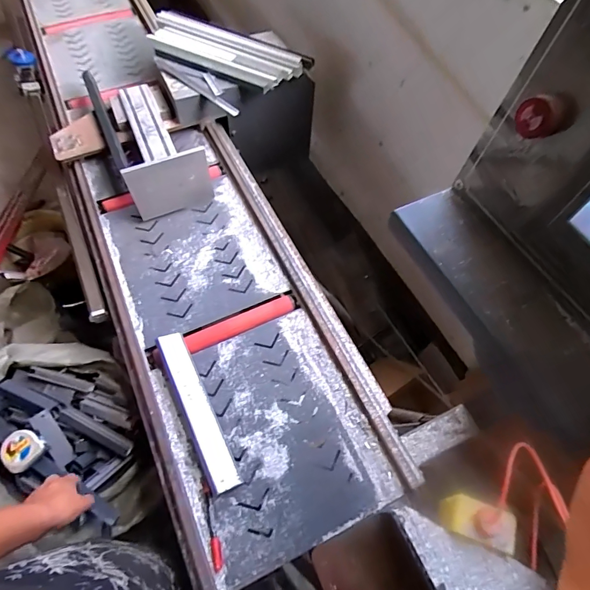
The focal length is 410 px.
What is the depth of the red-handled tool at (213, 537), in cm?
67.4
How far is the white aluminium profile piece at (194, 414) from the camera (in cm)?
76.7
